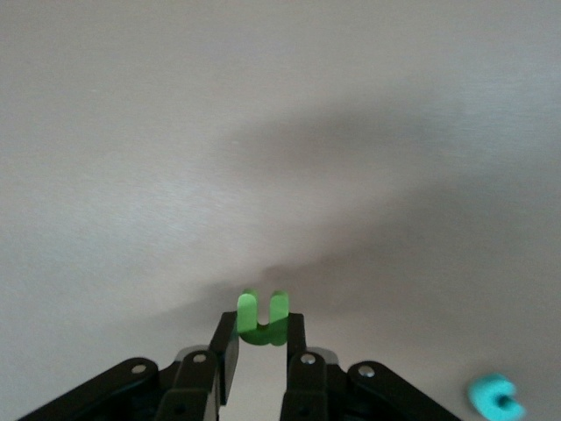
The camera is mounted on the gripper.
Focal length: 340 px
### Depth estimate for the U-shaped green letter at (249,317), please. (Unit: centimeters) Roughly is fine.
15 centimeters or so.

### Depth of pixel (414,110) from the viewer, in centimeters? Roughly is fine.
I'd estimate 18 centimeters.

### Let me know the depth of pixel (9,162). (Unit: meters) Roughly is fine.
Looks like 0.18 meters.

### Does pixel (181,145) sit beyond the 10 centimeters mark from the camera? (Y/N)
Y.

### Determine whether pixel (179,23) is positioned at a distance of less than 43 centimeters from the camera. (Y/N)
Y.

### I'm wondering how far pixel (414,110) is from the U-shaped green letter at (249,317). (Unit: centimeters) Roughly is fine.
Roughly 13 centimeters.

